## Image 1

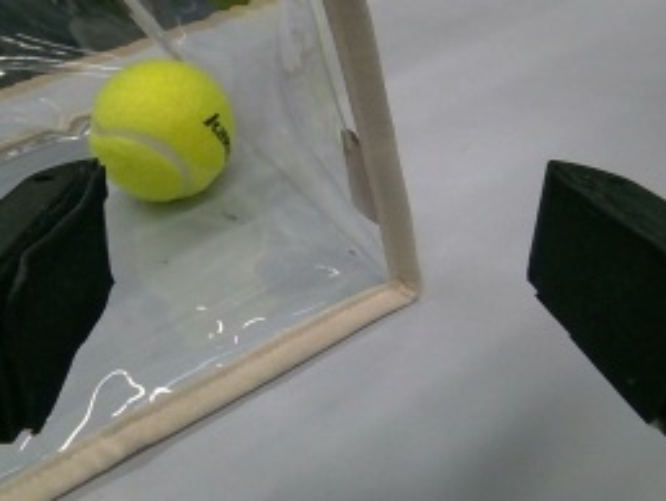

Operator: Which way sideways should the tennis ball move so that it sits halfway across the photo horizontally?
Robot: right
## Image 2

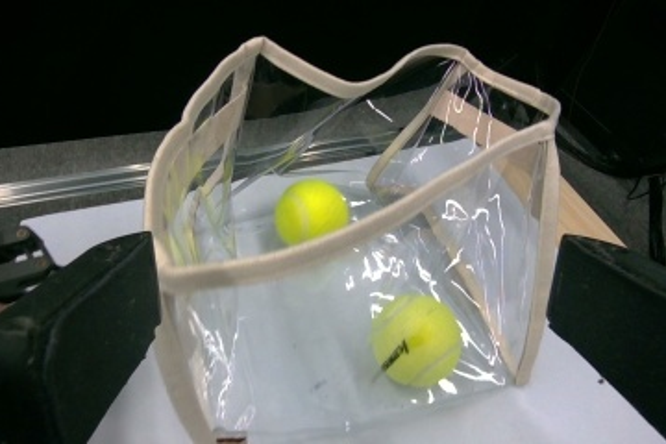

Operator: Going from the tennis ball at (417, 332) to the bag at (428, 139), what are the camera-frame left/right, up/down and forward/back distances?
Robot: 0.036 m to the right, 0.155 m up, 0.105 m forward
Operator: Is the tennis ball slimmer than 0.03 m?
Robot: no
